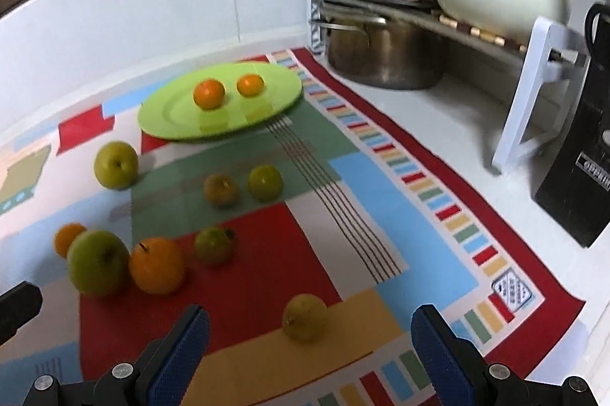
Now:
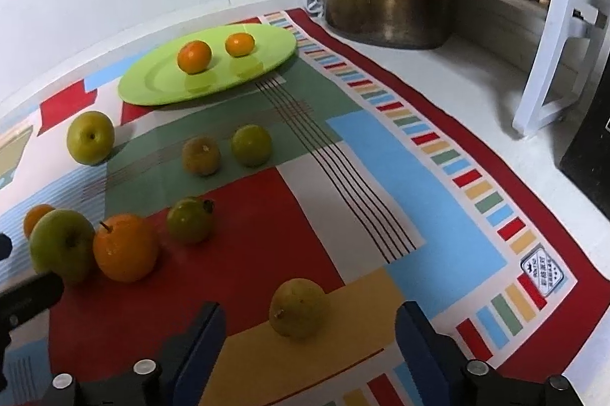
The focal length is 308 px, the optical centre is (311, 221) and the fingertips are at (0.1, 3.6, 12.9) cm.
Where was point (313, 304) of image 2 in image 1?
[317, 315]
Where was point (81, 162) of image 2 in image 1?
[106, 186]
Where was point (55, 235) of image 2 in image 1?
[95, 253]
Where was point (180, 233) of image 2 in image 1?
[208, 255]
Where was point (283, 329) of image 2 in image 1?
[293, 334]
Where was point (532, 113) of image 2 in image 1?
[509, 152]
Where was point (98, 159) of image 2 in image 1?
[123, 185]
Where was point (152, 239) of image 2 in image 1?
[181, 259]
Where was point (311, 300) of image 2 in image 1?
[316, 311]
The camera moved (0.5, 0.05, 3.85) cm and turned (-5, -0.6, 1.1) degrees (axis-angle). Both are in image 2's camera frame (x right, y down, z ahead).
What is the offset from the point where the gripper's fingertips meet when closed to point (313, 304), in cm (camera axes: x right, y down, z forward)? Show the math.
Same point in image 1: (317, 315)
Lens distortion: too large to triangulate
Estimated depth ≈ 13.0 cm
Right of the camera = (x - centre x) * depth / focal length = (313 - 311) * 13.0 / 308 = 0.1 cm
Down from the camera = (y - centre y) * depth / focal length = (304 - 221) * 13.0 / 308 = 3.5 cm
Offset = (right, down, depth) - fingertips = (0.1, 3.5, 13.0) - (0.1, 3.6, 12.9) = (0.0, -0.1, 0.1) cm
Between the fingers? yes
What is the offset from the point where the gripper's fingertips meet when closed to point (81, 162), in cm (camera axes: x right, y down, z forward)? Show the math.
Same point in image 1: (106, 186)
Lens distortion: too large to triangulate
Estimated depth ≈ 21.3 cm
Right of the camera ≈ -20.4 cm
Down from the camera ≈ -5.2 cm
Offset = (right, down, depth) - fingertips = (-20.4, -5.2, 21.3) - (0.1, 3.6, 12.9) = (-20.5, -8.8, 8.4) cm
Between the fingers? no
